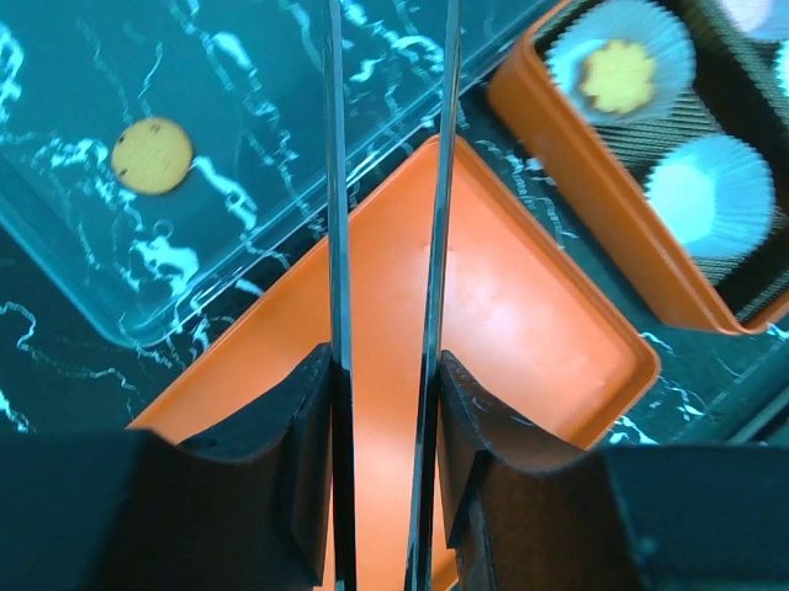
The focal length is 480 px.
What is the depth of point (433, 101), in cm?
28.9
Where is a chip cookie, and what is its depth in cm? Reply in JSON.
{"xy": [152, 153], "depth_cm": 26.8}
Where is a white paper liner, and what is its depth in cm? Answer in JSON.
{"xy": [710, 190], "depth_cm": 29.5}
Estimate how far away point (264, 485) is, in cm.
4.4
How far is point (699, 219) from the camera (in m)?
0.29
